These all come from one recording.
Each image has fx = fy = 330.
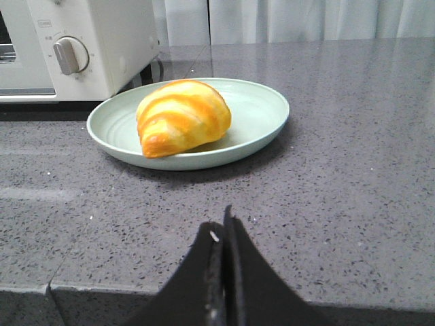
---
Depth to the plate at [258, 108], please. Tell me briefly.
The plate at [258, 108] sits 0.369 m from the camera.
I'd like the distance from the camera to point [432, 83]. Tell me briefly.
Point [432, 83] appears at a camera distance of 0.436 m.
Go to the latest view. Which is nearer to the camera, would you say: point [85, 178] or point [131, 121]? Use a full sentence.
Out of point [85, 178] and point [131, 121], closest to the camera is point [85, 178].
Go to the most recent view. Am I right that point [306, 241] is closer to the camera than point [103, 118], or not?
yes
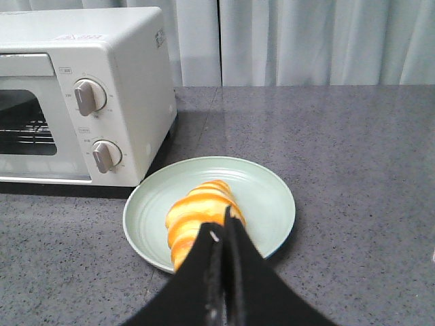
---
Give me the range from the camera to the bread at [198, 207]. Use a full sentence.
Looking through the camera, the bread at [198, 207] is about 0.330 m away.
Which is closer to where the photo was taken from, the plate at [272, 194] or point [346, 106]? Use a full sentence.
From the camera's viewpoint, the closer of the plate at [272, 194] and point [346, 106] is the plate at [272, 194].
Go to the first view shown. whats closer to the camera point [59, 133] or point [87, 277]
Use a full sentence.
In the depth comparison of point [59, 133] and point [87, 277], the closer one is point [87, 277].
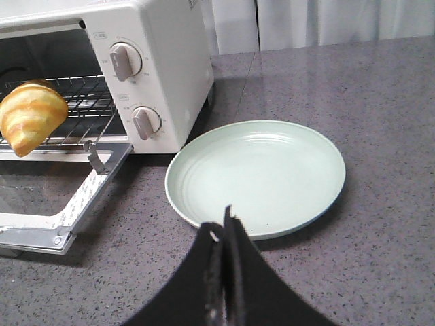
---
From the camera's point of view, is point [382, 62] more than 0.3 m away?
yes
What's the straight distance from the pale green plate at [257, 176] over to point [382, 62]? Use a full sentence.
The distance from the pale green plate at [257, 176] to point [382, 62] is 0.358 m.
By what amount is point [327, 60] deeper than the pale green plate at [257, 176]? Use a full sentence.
From the camera, point [327, 60] is more distant than the pale green plate at [257, 176] by 0.236 m.
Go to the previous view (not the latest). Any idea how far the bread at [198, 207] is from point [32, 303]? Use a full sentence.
The segment joining the bread at [198, 207] and point [32, 303] has a length of 0.182 m.
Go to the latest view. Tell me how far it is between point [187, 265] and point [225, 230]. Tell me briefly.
Point [187, 265] and point [225, 230] are 0.022 m apart.
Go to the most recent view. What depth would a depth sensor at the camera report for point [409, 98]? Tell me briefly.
In camera coordinates, point [409, 98] has a depth of 0.481 m.
